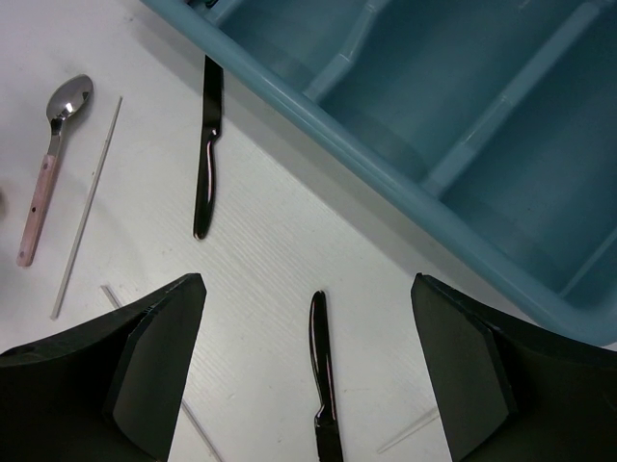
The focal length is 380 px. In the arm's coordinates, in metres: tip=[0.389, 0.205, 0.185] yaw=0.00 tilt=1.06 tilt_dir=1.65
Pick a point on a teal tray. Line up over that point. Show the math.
Teal tray: at (386, 173)
Spot straight below the gripper: (337, 295)
Gap right in the image ≈ 0.038 m
Gap up in the image ≈ 0.074 m
Image right, in the arm's axes = (cos(yaw), sin(yaw)) = (cos(0.00), sin(0.00)) = (1.000, 0.000)
Image up, in the arm's axes = (-sin(yaw), cos(yaw)) = (0.000, 1.000)
Move = gap right * image right + gap up * image up = 0.038 * (1.000, 0.000) + 0.074 * (0.000, 1.000) = (0.038, 0.074) m
Goal = tip + move = (0.389, 0.205) + (0.038, 0.074) = (0.427, 0.279) m
Length of the move = sqrt(0.038^2 + 0.074^2) = 0.083 m
Lined up before the move (within 0.02 m)? 0.083 >= 0.02, so no
